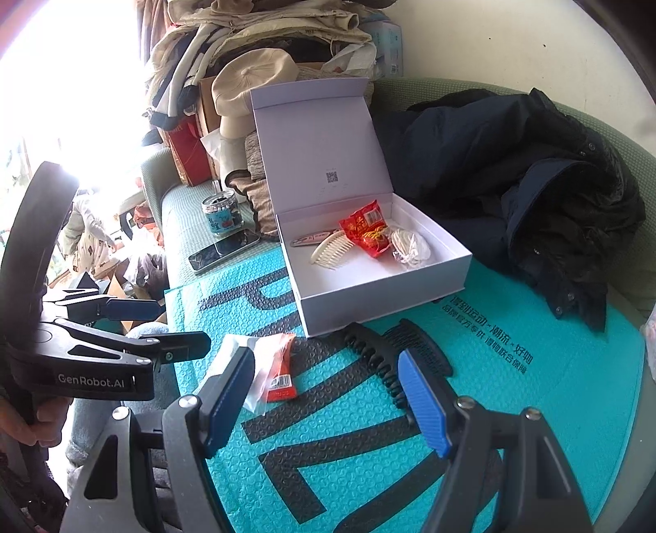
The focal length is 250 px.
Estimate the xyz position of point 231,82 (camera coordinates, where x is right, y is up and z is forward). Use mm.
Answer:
(-218, 459, 409)

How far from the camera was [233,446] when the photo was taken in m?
0.185

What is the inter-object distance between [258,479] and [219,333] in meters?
0.185

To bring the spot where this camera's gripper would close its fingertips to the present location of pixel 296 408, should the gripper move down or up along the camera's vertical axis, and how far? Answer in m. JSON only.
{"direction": "down", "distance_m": 0.083}

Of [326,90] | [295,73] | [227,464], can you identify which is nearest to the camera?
[227,464]

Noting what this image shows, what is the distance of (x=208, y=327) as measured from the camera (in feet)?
0.985

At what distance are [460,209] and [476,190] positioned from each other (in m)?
0.051

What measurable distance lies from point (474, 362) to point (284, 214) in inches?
14.21

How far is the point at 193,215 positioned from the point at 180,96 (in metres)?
0.358

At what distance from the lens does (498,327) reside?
10.28 inches

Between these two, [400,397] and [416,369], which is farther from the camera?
[400,397]

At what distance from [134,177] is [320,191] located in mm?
1279

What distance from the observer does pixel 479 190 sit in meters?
0.332

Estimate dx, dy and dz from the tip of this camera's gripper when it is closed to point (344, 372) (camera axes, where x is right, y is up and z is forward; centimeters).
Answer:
(1.7, -5.4, 11.9)

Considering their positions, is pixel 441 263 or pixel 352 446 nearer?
pixel 352 446

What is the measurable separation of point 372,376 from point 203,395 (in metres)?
0.196

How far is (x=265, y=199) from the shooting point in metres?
0.497

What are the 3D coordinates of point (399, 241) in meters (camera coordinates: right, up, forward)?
(0.104, 0.059, 0.343)

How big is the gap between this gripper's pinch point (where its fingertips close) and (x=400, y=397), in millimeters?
123

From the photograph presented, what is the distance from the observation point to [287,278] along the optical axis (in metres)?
0.372

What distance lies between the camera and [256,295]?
0.348 metres

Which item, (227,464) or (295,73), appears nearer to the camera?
(227,464)

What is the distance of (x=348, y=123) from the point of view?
41.7cm

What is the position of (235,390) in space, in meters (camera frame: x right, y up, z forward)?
(-0.035, -0.041, 0.086)

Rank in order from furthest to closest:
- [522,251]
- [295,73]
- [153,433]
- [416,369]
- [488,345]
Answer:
[295,73], [522,251], [488,345], [416,369], [153,433]

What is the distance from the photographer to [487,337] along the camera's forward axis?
0.255 metres

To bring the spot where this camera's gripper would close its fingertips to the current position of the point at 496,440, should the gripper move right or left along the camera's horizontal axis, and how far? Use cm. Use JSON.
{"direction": "right", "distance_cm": 5.6}
